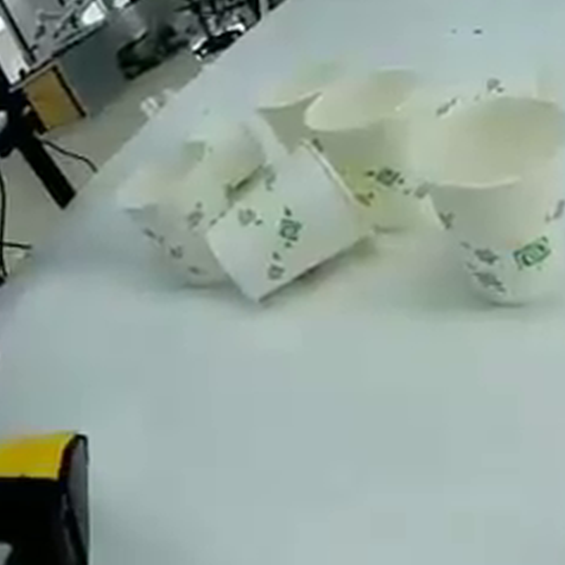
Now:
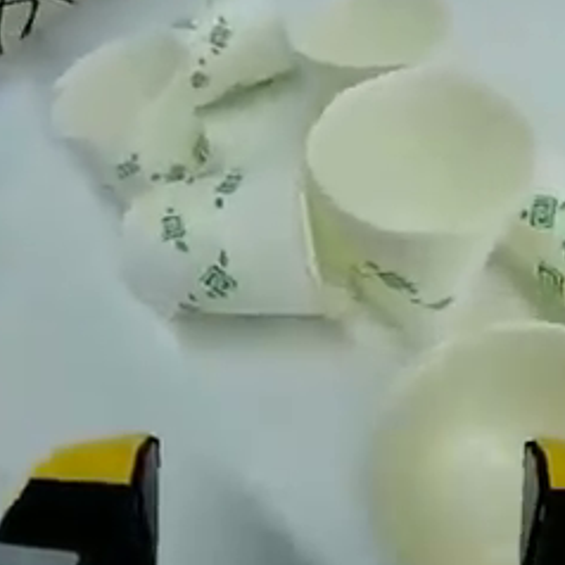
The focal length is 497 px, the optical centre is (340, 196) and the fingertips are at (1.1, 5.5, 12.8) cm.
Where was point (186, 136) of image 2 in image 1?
[222, 191]
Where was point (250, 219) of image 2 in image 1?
[294, 184]
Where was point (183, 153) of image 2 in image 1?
[223, 201]
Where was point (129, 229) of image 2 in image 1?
[215, 241]
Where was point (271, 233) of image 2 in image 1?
[314, 188]
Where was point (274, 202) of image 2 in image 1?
[308, 172]
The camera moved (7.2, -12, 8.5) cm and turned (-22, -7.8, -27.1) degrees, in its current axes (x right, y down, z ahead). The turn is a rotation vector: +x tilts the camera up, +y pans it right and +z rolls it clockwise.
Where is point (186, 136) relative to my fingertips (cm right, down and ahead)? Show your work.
In image 1: (222, 191)
Lens distortion: small
With the camera's turn undone = (222, 191) rotated by (22, 7.8, 27.1) degrees = (345, -45)
Disparity in y = -45 − 136 = -181 px
Pixels from centre = -45 − 196 = -241 px
Depth = (focal length × move down − pixels from centre × move ahead) ÷ disparity = (497 × (-12) − (-241) × 8.5) ÷ (-181) = (-5964 − (-2048.5)) ÷ (-181) = -3915.5 ÷ (-181) = 21.6 cm
Right of the camera ≈ -7.0 cm
Down from the camera ≈ -2.7 cm
Offset = (right, down, depth) − fingertips = (-7.0, -2.7, 21.6) − (1.1, 5.5, 12.8) = (-8.1, -8.2, 8.8) cm
Would the fingertips close on that exact spot? no
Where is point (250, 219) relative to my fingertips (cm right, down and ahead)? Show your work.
In image 1: (294, 184)
Lens distortion: small
With the camera's turn undone = (294, 184) rotated by (22, 7.8, 27.1) degrees = (418, -17)
Disparity in y = -17 − 219 = -236 px
Pixels from centre = -17 − 196 = -213 px
Depth = (focal length × move down − pixels from centre × move ahead) ÷ disparity = (497 × (-12) − (-213) × 8.5) ÷ (-236) = (-5964 − (-1810.5)) ÷ (-236) = -4153.5 ÷ (-236) = 17.6 cm
Right of the camera = (x − centre x) × depth ÷ focal length = (250 − 340) × 17.6 ÷ 497 = -3.2 cm
Down from the camera = (y − centre y) × depth ÷ focal length = (219 − 196) × 17.6 ÷ 497 = 0.8 cm
Offset = (right, down, depth) − fingertips = (-3.2, 0.8, 17.6) − (1.1, 5.5, 12.8) = (-4.3, -4.7, 4.8) cm
Would the fingertips close on that exact spot? no
